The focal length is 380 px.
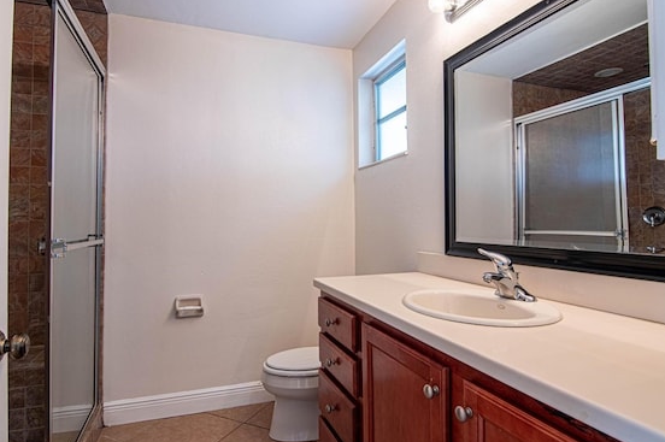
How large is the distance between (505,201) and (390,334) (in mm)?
694

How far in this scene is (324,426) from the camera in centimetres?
164

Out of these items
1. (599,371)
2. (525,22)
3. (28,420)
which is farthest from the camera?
(28,420)

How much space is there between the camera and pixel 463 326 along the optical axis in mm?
925

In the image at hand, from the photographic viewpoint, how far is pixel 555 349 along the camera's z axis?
2.46ft

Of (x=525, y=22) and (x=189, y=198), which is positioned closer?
(x=525, y=22)

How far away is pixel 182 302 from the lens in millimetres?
2283

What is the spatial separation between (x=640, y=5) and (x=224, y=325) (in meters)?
2.36

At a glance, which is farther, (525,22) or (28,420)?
(28,420)

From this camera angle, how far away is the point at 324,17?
2225 millimetres

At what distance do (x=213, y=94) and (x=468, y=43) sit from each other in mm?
1530

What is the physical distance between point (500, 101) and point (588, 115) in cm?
39

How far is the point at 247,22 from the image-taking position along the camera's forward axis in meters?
2.26

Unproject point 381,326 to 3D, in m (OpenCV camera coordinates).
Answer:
(0.15, 0.33, 1.18)

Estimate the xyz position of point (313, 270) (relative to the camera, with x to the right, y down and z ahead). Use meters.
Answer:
(-0.13, 0.33, 2.56)

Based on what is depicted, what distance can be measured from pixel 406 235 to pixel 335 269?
0.75 meters

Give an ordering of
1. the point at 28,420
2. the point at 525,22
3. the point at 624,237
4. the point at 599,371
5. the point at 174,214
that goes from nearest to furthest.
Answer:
the point at 599,371 → the point at 624,237 → the point at 525,22 → the point at 28,420 → the point at 174,214

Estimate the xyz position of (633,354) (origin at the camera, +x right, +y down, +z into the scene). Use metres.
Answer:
(0.56, 0.25, 0.71)

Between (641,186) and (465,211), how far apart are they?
67 centimetres

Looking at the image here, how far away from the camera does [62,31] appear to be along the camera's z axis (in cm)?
146

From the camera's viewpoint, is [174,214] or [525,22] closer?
[525,22]

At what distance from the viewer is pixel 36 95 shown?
5.99ft

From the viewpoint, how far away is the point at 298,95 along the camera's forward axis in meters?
2.54
